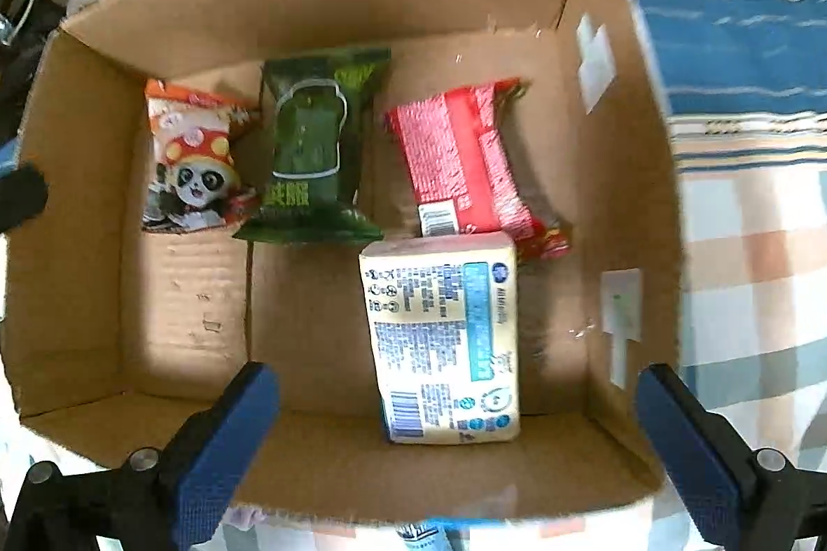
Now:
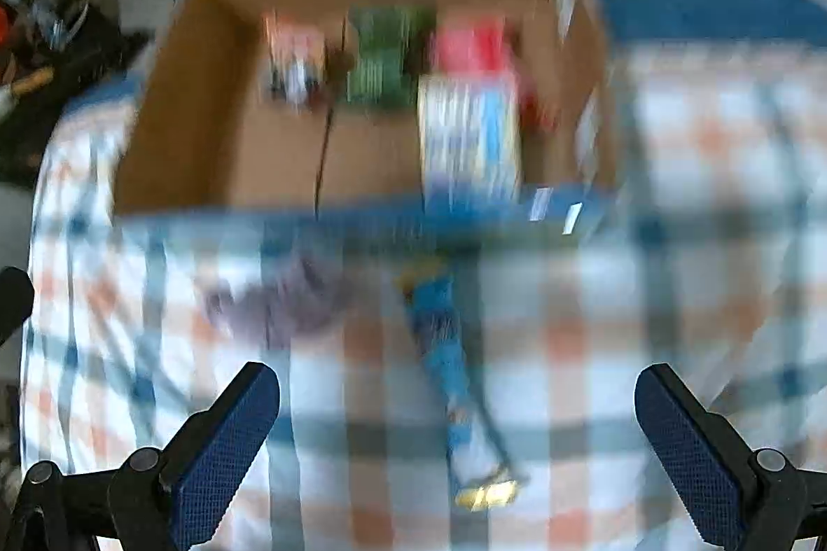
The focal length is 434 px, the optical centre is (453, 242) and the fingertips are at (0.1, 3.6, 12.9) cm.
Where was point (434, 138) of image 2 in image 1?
[391, 339]
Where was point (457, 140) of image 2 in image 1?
[426, 342]
